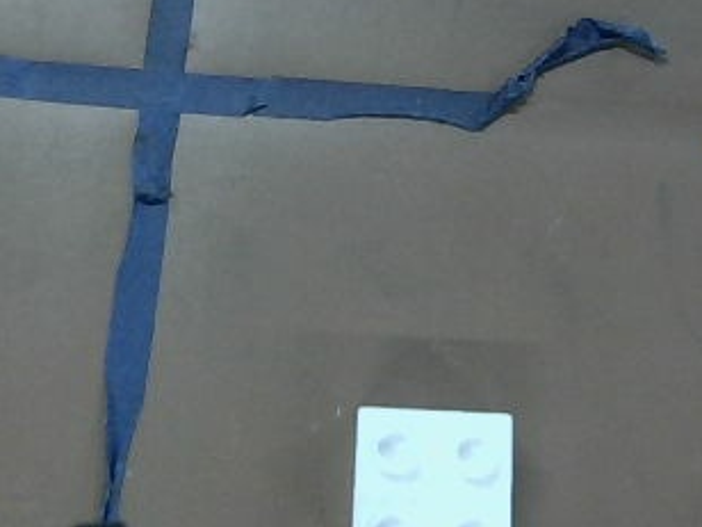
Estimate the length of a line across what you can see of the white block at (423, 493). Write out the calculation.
Actual size ≈ 3.1 cm
Edge pixels: (353, 490), (508, 497)
Size in the image = √((508 - 353)² + (497 - 490)²) = 155 px
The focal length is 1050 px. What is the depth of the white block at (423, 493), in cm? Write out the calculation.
Depth = focal length × actual size / size in the image = 1050 × 3.1 / 155 = 21.0 cm
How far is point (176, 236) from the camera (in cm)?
24.5
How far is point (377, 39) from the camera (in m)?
0.26
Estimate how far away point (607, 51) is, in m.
0.26
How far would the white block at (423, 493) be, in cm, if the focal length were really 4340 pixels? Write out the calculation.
Depth = focal length × actual size / size in the image = 4340 × 3.1 / 155 = 86.8 cm
